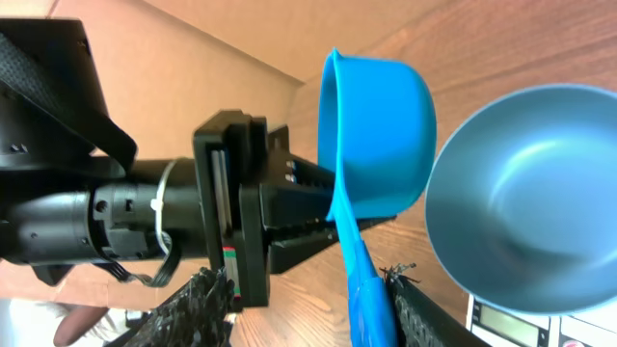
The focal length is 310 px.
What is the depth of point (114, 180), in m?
0.15
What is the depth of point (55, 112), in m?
0.13
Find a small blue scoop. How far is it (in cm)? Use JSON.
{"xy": [378, 126], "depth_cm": 12.4}
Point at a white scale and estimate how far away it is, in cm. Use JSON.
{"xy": [506, 329], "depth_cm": 28.1}
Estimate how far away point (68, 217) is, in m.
0.15
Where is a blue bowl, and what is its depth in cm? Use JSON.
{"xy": [522, 191], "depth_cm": 28.4}
